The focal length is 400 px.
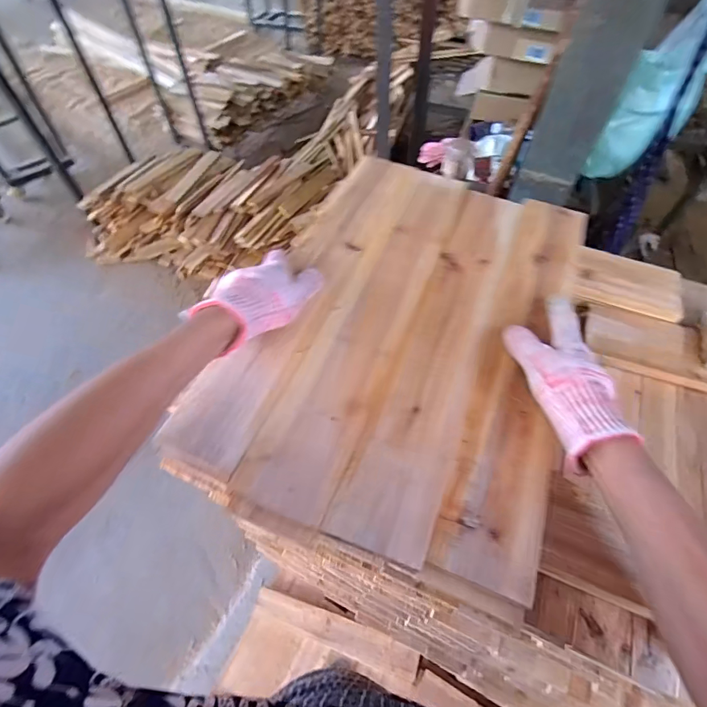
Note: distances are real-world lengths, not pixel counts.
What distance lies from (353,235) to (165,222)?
1.72 metres

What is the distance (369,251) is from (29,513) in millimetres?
395

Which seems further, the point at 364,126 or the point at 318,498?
the point at 364,126

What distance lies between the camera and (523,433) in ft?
1.20

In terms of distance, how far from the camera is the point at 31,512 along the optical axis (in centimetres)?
23.9

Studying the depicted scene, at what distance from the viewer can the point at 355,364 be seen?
40.0cm

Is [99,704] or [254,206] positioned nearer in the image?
[99,704]

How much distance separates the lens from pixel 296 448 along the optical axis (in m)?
0.35

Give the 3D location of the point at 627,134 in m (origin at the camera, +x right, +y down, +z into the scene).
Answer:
(0.619, -0.494, 0.906)

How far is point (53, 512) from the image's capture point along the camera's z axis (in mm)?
250

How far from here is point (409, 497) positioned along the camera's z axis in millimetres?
329

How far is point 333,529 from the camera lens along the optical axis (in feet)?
1.02

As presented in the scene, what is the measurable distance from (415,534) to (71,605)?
1560mm

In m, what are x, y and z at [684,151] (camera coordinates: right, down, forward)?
(1.338, -0.818, 1.621)

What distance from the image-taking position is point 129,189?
6.252ft

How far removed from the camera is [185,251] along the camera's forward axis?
80.75 inches

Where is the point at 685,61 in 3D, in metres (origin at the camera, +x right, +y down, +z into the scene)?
(0.670, -0.590, 0.810)

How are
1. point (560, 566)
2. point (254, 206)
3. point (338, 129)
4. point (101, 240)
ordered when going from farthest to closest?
point (338, 129) → point (101, 240) → point (254, 206) → point (560, 566)

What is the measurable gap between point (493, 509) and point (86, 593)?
62.33 inches

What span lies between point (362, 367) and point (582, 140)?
2.601ft

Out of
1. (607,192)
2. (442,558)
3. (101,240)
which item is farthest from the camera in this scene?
(101,240)

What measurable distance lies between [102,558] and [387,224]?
60.46 inches

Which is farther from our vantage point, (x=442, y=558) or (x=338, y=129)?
(x=338, y=129)
